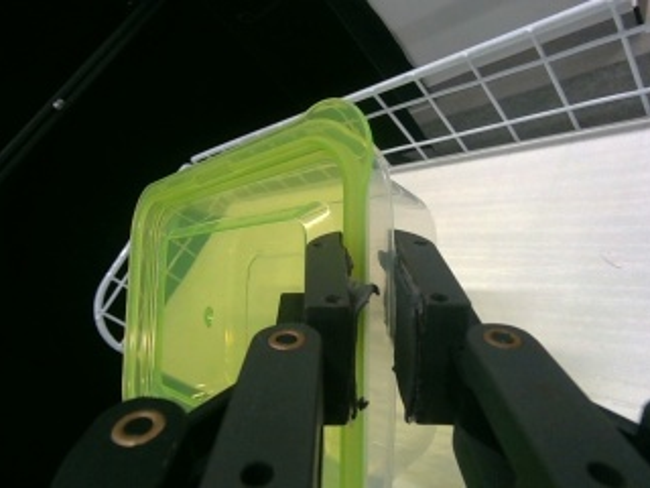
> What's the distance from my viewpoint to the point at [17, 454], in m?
1.007 metres.
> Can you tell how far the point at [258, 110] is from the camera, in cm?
137.7 centimetres.
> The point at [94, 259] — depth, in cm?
109.7 centimetres.
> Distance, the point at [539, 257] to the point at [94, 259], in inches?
45.0 inches.
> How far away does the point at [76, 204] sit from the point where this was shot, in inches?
41.9 inches.
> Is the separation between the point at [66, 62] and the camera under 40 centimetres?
No.
